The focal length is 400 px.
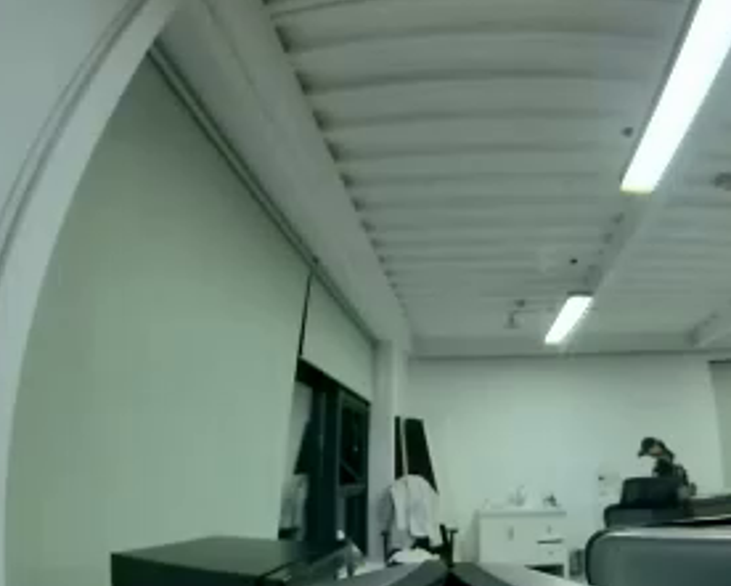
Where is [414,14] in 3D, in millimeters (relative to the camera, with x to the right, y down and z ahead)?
(171, -1213, 1612)

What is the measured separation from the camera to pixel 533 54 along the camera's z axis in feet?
5.54

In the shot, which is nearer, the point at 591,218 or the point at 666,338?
the point at 591,218

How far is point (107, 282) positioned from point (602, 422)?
530.2 cm

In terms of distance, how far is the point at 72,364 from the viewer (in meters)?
1.05

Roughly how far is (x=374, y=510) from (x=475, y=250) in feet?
9.02

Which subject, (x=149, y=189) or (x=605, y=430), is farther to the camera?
(x=605, y=430)

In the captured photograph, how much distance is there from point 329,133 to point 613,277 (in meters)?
2.59

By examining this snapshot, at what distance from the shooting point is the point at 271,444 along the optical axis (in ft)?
7.04

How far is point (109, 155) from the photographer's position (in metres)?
1.25

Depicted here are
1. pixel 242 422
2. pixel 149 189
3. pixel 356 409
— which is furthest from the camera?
pixel 356 409

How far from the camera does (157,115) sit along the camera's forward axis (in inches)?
57.94

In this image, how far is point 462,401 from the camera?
16.222 ft

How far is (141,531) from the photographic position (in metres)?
1.16

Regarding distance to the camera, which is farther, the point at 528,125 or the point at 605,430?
the point at 605,430

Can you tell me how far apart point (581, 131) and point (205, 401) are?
2.37 metres

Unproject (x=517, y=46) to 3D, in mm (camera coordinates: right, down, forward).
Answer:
(649, -1161, 1667)

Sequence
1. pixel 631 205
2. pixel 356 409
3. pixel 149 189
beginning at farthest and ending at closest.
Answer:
pixel 356 409 > pixel 631 205 > pixel 149 189

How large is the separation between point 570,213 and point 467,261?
1.03 metres

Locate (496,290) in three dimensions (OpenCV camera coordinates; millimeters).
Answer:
(1329, -51, 3959)

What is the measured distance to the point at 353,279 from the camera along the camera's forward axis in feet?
10.57

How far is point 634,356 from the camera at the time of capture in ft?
15.55

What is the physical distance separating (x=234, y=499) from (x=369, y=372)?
2.65 meters
